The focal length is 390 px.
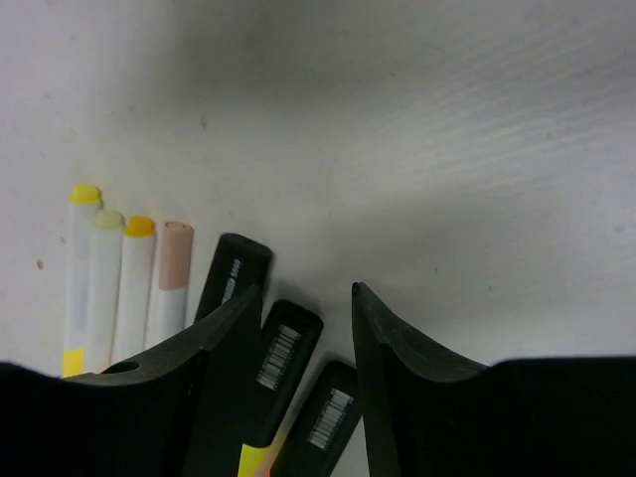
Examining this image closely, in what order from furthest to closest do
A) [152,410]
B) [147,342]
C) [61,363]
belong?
[61,363] > [147,342] > [152,410]

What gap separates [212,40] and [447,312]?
0.142 meters

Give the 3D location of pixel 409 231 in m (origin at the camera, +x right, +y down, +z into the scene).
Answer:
(0.035, -0.004, 0.153)

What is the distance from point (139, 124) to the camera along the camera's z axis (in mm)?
169

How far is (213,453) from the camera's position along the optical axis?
7.9 cm

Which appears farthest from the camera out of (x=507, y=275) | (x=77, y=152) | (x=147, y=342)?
(x=147, y=342)

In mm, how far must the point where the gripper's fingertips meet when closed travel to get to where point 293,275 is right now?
24

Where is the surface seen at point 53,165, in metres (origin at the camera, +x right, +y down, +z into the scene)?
(-0.129, -0.037, 0.187)

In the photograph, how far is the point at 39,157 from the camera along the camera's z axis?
18.8 cm

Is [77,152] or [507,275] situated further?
[77,152]

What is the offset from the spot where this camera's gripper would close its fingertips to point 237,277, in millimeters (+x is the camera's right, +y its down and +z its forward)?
(-30, -4, 18)

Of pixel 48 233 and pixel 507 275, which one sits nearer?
pixel 507 275

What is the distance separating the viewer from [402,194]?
0.150m

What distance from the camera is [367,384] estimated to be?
3.86 inches

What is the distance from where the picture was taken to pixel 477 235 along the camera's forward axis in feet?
0.483

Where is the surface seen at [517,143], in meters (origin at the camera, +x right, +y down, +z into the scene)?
(0.068, -0.034, 0.134)

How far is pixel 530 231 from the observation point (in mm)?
142

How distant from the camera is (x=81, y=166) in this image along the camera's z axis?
0.601ft

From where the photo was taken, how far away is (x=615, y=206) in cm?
13.3

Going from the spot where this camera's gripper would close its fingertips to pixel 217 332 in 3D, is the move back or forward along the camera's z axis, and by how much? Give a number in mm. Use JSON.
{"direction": "back", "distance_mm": 53}

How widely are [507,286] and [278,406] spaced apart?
0.111m

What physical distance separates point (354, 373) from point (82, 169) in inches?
6.18

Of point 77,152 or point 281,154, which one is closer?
point 281,154

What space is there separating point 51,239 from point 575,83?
0.240 metres

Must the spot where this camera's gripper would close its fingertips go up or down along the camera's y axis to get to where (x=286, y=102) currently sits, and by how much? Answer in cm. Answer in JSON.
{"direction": "up", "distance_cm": 7.2}

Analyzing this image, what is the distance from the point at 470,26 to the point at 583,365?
0.127 meters

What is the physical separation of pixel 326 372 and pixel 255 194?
8.3 centimetres
